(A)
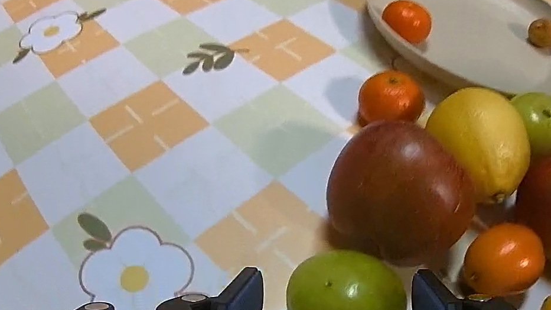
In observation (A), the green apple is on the right.
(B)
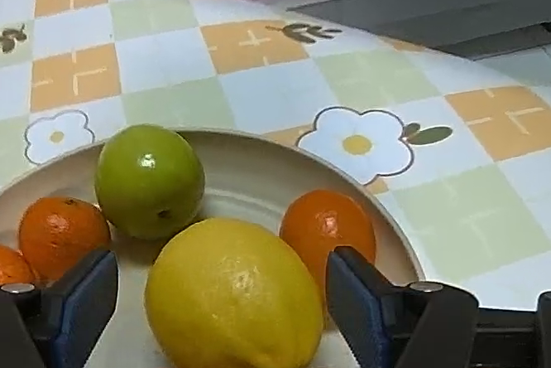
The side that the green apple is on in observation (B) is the left.
